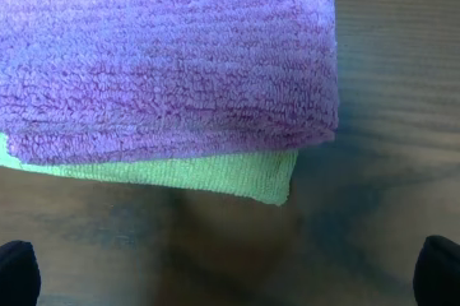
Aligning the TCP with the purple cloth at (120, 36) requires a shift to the left.
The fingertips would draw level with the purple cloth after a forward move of 7.7 cm.
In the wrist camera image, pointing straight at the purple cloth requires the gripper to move up.
